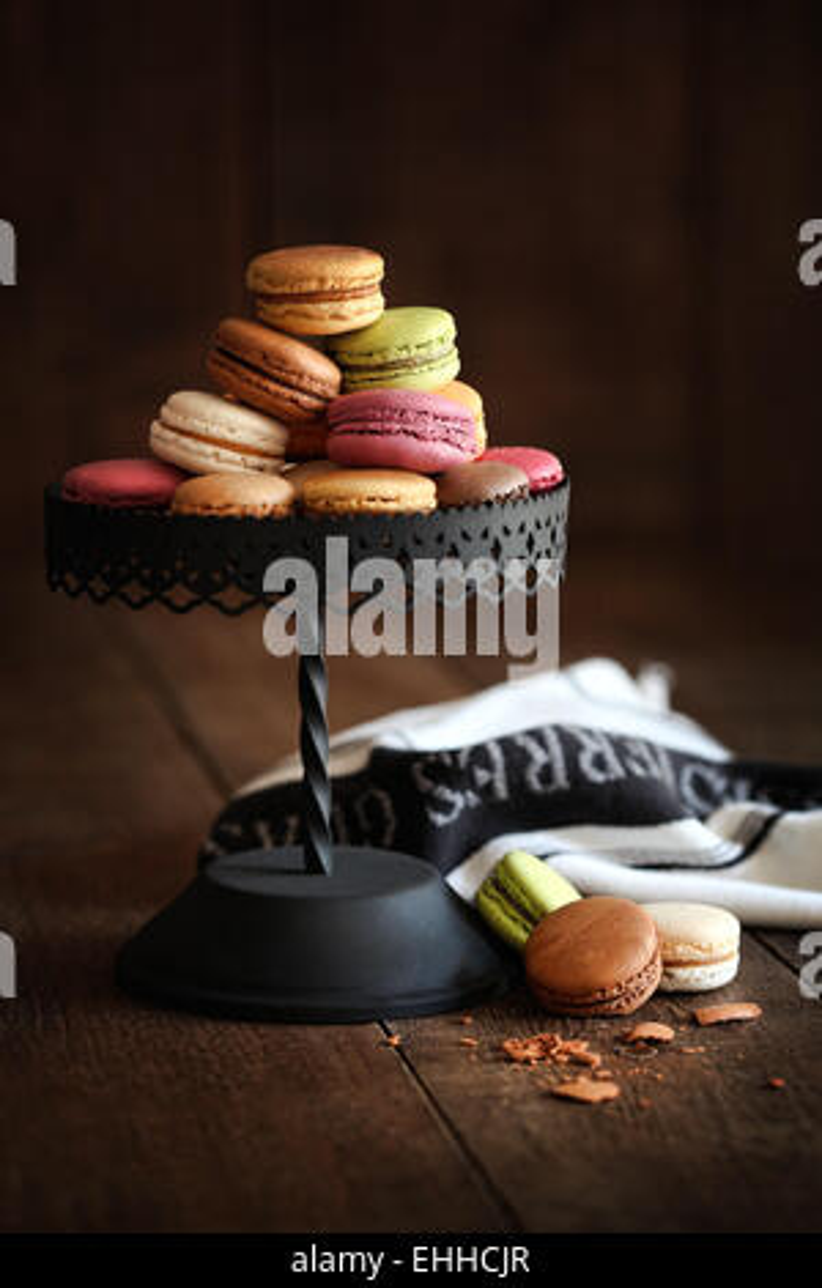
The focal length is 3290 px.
[request] camera to the black cake stand at (316, 883) distance pls
No need to be exact.
[reply] 112 cm
[request] Give me the range from the camera to the cream macaron at (217, 437). No need to be exact.
[reply] 108 cm
[request] Work out how far the macaron shell at (316, 269) is from the camera's viewpoint. No need to be exact.
[reply] 109 cm
[request] Measure how far the black cake stand at (316, 883) and the pink macaron at (401, 431) are from each other. No need to be exact.
[reply] 16 cm
